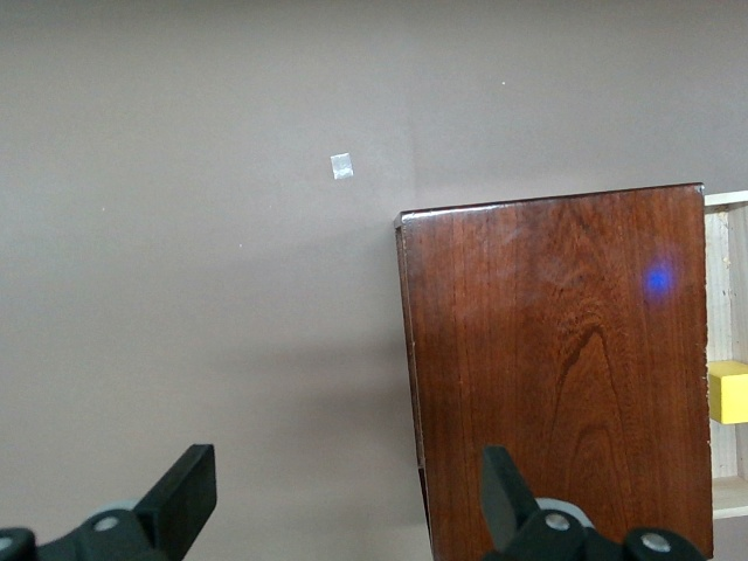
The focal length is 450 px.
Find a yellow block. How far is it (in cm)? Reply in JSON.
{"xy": [728, 374], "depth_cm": 44.0}
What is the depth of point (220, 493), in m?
0.61
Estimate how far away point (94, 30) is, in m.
0.55
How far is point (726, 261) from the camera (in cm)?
47.2
